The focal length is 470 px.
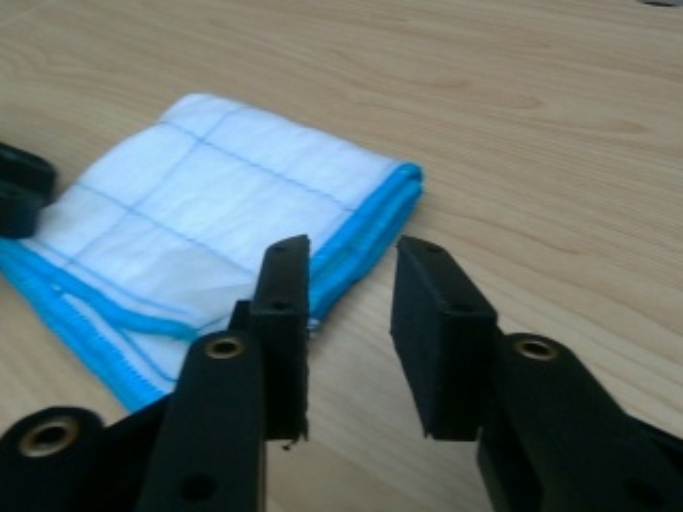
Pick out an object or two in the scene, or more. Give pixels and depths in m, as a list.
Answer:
- cloth (208, 233): 0.185 m

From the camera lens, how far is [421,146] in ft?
0.786

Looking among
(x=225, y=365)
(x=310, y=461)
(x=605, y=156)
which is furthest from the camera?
(x=605, y=156)

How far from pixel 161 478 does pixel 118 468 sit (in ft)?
0.055

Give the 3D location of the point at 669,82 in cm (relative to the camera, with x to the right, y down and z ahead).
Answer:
(17.5, -9.4, 26.1)

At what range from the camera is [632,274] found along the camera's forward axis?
18.2cm

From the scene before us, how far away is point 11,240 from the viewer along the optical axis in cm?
18.9

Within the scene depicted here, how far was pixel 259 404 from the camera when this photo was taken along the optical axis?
0.195ft

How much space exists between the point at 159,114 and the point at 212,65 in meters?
0.061

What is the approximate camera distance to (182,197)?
0.651 ft

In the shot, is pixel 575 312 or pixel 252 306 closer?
pixel 252 306

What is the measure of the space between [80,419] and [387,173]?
6.10 inches

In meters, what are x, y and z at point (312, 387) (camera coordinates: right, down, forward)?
(-0.010, 0.045, 0.159)

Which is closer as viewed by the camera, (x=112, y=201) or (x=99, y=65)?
(x=112, y=201)

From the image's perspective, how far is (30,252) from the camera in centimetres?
18.7

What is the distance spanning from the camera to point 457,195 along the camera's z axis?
0.215 m

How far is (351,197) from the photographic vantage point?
0.188 meters
